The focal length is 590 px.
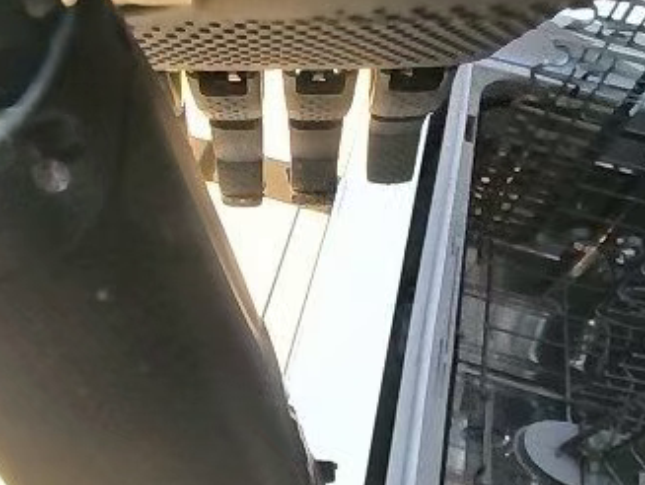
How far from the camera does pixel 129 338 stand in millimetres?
58

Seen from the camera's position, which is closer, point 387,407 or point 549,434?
point 387,407

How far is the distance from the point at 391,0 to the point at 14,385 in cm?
5.4

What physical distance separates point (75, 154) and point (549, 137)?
54.9cm

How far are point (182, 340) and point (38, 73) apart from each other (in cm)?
2.9

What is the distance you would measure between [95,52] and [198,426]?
4.0 centimetres

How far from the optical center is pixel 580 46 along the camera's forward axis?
0.498 meters

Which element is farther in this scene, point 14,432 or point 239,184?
point 239,184

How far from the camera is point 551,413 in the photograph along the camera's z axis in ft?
1.728

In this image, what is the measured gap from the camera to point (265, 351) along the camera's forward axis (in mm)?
75

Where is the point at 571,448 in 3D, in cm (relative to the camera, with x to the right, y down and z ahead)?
(20.1, 17.0, 50.6)

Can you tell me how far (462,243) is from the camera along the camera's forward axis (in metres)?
0.403

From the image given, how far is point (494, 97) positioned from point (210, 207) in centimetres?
50.9

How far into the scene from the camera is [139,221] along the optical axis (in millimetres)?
56

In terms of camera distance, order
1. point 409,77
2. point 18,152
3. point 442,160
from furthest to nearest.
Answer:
point 442,160 → point 409,77 → point 18,152

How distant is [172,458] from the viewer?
65 mm

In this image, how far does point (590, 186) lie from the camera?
22.86 inches

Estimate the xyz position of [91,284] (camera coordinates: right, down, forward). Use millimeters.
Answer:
(-22, 4, 54)

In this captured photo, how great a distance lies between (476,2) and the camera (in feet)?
0.213

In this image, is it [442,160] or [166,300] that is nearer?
[166,300]

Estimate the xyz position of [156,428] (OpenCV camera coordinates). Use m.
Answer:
(-0.018, 0.020, 0.063)

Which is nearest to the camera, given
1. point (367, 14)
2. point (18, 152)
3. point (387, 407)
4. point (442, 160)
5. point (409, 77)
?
point (18, 152)
